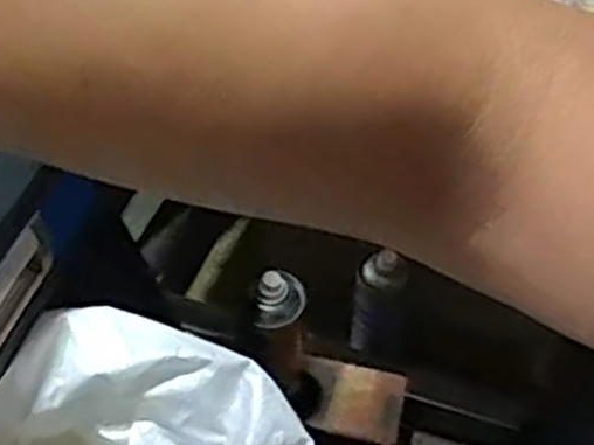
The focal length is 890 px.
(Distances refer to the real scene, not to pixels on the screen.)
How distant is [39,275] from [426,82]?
287 mm

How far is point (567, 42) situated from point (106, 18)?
0.12 meters

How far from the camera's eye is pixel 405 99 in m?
0.23

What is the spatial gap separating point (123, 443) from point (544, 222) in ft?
1.01

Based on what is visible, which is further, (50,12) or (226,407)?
(226,407)

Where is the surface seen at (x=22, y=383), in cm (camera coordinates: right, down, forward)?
(-13.5, 7.9, 46.1)

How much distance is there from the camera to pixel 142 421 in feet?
1.54

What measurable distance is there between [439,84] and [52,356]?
0.994 ft

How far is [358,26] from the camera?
0.749 feet

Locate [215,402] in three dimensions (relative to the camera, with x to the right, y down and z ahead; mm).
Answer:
(-41, 91, 466)

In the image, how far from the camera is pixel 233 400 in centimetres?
46.7

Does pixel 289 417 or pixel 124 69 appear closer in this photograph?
pixel 124 69

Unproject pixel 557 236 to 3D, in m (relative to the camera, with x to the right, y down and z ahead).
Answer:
(0.067, 0.004, 0.226)

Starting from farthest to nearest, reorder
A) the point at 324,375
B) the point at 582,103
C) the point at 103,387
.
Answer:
the point at 324,375 → the point at 103,387 → the point at 582,103

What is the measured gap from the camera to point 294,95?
0.23 metres

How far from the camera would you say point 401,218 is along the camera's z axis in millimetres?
258

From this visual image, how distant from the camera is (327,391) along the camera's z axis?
0.91 m

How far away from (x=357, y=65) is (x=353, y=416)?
2.331 feet

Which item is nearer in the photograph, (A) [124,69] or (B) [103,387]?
(A) [124,69]

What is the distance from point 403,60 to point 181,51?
0.190 feet

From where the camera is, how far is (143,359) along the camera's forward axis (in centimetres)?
45.4

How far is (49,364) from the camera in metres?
0.46

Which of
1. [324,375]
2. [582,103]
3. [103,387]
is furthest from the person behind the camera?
[324,375]
